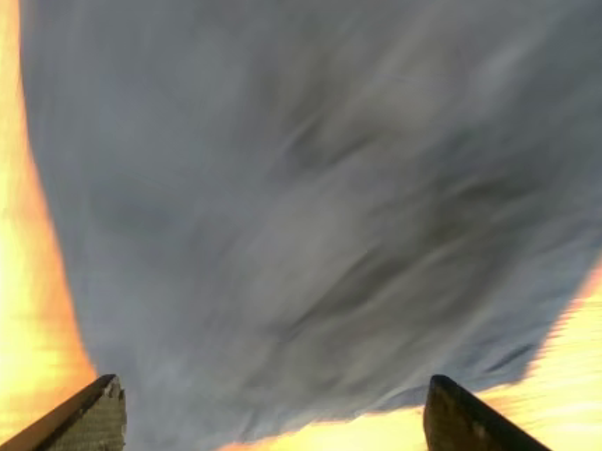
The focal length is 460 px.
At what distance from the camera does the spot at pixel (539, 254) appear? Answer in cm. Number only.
24.6
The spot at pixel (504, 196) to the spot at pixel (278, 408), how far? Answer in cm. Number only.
15.0
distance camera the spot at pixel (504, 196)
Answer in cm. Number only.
21.4
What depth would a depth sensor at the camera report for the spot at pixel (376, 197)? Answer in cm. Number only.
18.6
